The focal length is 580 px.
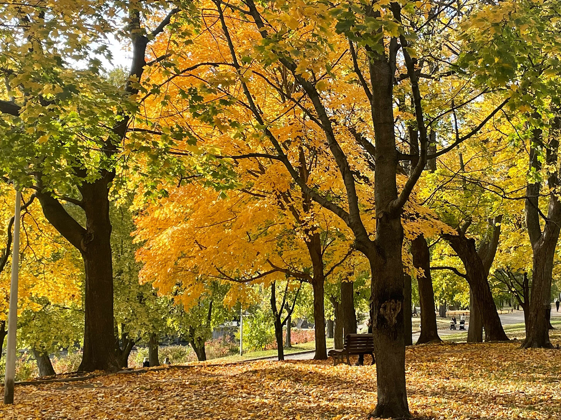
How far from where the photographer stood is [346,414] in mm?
7602

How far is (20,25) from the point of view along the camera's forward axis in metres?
6.89

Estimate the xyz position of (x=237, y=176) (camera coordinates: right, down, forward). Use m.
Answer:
(-0.88, -0.70, 12.17)

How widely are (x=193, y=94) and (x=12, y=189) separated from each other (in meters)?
11.3

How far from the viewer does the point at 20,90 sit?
36.2 feet

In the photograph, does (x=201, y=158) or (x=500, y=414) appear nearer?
(x=500, y=414)

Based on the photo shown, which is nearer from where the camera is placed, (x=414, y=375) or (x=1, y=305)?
(x=414, y=375)

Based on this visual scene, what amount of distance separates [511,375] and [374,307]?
18.9 ft

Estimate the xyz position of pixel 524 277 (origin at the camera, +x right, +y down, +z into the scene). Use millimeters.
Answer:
(12538, 3492, 29745)

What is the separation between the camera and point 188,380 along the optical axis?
11815 mm

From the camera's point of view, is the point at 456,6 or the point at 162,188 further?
the point at 162,188

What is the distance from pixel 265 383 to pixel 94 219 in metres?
5.78

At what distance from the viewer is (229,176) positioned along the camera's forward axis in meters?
10.5

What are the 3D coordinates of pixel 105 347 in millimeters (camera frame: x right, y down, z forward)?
(-4017, 3169, 13565)

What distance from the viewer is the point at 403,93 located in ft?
31.0

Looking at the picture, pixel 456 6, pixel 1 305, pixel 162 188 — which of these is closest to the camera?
pixel 456 6

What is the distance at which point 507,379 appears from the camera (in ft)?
36.5

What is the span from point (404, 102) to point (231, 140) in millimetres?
3930

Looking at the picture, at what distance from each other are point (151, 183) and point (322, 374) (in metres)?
5.17

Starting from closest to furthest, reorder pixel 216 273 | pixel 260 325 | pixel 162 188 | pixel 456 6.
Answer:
pixel 456 6, pixel 162 188, pixel 216 273, pixel 260 325

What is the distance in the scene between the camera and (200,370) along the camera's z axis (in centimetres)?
1394

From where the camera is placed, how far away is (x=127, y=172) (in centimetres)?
1275

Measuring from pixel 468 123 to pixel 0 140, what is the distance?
12.1 meters
